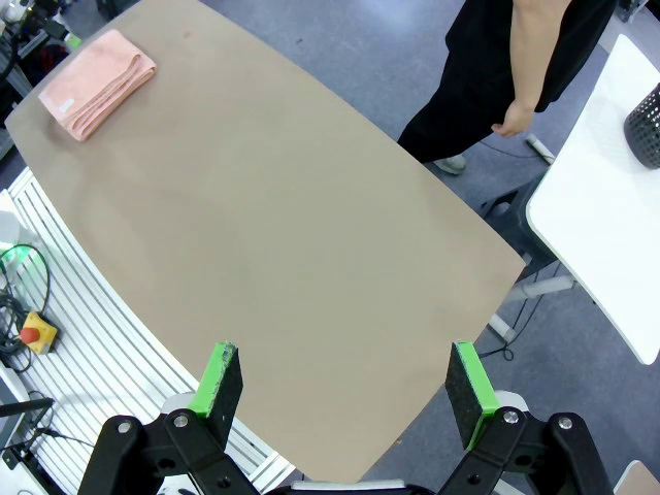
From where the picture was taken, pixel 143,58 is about 70 centimetres away.
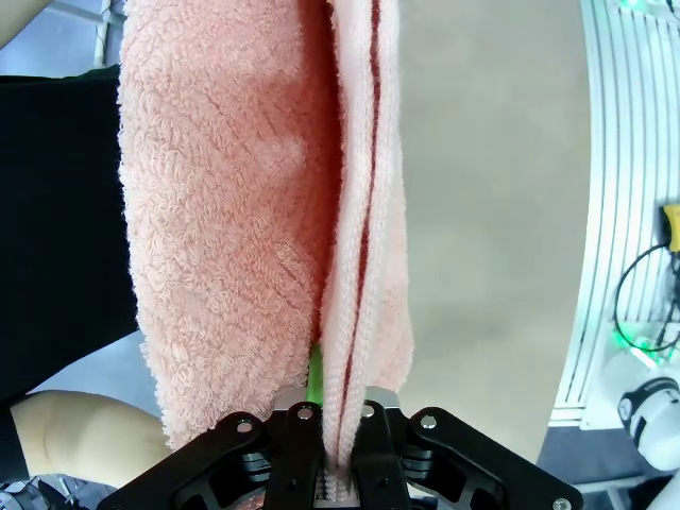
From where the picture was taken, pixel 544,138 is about 43 centimetres away.
